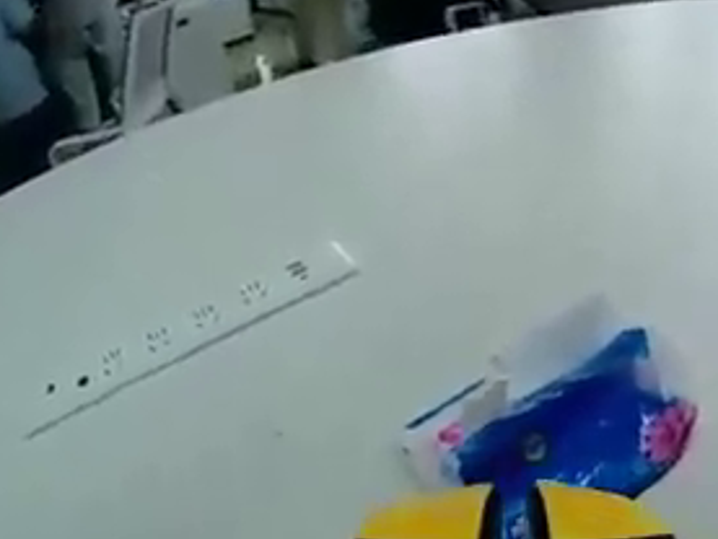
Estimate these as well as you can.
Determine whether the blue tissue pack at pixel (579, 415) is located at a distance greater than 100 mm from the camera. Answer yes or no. Yes
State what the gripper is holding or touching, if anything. The gripper's fingertips appear to be touching or gripping a shiny blue plastic package with pink details.
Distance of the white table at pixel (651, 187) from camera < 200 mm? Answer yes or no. No
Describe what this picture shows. A yellow and black gripper is at a shiny blue package on a white table with a built-in outlet strip, with a chair and people in the background.
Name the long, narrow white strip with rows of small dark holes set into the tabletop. A power outlet strip
